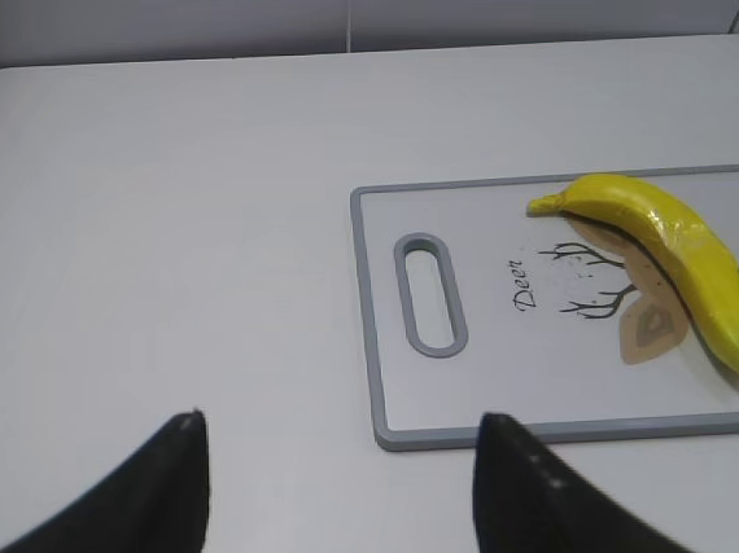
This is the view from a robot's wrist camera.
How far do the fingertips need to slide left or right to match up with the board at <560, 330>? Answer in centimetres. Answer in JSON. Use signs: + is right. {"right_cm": 14.8}
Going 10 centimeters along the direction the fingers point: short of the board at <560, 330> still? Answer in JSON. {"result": true}
